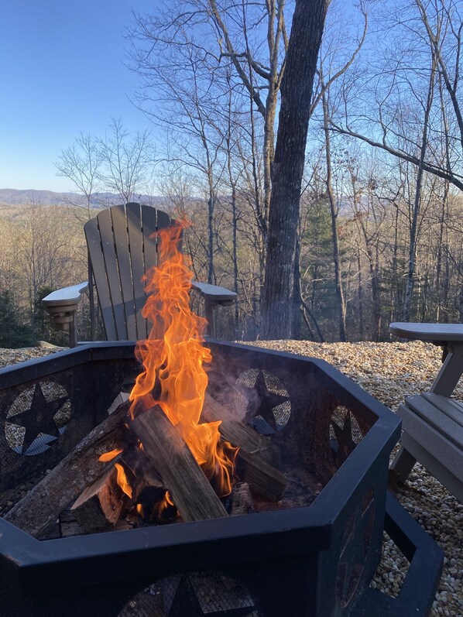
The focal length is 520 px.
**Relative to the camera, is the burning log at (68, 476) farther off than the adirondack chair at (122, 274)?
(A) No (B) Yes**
(A)

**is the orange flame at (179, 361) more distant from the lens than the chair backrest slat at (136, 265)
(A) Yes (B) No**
(B)

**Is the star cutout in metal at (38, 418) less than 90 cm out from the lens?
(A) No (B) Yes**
(A)

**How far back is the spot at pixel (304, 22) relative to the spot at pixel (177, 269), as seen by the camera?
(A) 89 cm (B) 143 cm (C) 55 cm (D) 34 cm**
(B)

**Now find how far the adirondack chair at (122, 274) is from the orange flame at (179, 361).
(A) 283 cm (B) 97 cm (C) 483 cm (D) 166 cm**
(B)

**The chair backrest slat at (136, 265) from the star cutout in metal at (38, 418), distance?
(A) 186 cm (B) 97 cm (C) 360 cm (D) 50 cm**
(B)

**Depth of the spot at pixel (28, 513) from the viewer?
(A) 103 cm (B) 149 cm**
(A)

